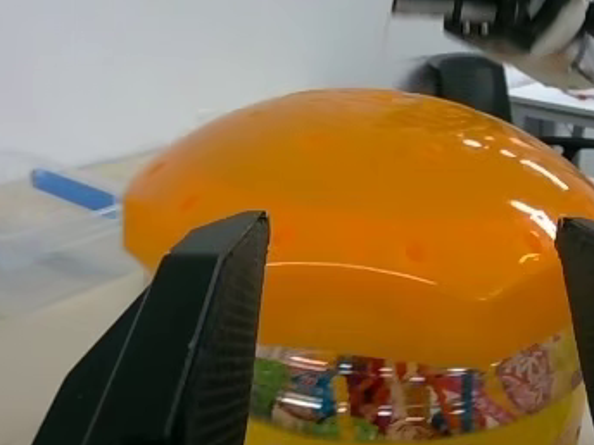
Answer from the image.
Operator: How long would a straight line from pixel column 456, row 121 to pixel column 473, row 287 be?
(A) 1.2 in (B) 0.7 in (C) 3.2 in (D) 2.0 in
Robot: C
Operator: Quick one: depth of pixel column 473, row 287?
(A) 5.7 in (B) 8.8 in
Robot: A
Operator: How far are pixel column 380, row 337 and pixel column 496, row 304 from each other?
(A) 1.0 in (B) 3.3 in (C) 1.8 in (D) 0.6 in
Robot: A
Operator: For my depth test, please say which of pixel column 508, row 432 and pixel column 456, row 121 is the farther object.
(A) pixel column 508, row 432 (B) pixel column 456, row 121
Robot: B
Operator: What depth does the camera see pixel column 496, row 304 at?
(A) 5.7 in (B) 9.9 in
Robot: A
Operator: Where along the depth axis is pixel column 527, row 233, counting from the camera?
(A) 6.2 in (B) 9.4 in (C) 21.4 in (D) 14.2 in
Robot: A
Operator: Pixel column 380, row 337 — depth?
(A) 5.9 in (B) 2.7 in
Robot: A
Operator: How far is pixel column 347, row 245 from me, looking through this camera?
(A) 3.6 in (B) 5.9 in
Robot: B
